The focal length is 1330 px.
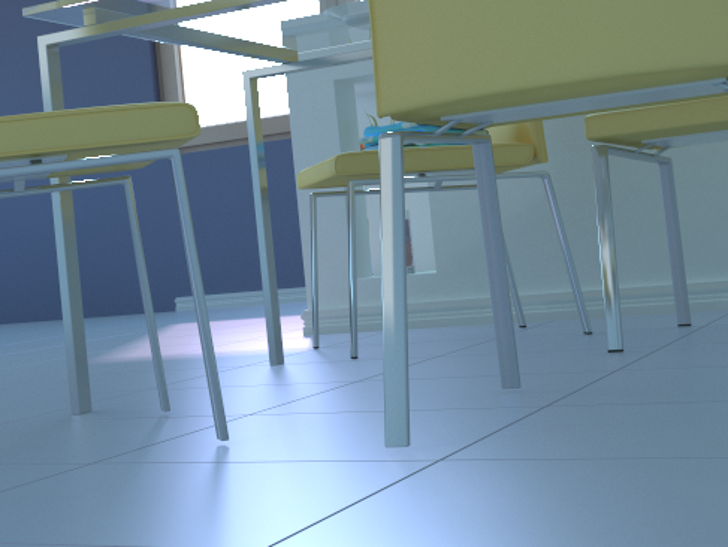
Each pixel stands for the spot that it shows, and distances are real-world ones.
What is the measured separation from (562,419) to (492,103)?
1.15 feet

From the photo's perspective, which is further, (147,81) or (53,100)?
(147,81)

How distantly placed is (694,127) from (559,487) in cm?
117

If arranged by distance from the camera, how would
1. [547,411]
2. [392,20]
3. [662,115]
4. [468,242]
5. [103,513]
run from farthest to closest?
[468,242] → [662,115] → [547,411] → [392,20] → [103,513]

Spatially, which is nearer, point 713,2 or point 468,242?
point 713,2

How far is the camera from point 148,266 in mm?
6067

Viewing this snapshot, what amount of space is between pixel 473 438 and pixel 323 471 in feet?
0.65

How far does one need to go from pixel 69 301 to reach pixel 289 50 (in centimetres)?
75

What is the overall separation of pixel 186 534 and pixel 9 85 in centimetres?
569

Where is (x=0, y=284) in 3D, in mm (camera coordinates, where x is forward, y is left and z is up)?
(6414, 1793, -58)

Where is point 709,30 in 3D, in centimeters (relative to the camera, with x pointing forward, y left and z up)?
(122, -31, 22)

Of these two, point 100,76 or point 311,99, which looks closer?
point 311,99

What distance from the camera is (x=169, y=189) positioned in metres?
6.00

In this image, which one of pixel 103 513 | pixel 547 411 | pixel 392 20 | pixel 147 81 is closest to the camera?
pixel 103 513

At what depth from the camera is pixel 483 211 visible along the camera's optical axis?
5.60 feet

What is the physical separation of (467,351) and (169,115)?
3.61 feet

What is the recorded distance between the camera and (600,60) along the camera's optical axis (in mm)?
1243

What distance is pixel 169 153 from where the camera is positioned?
4.69 ft

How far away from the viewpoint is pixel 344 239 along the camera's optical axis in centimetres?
327

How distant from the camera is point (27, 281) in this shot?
6347 mm

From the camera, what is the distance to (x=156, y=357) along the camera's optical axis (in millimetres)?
1782

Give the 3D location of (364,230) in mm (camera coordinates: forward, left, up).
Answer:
(3353, 2, 108)

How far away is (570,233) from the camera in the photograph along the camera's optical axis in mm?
3048
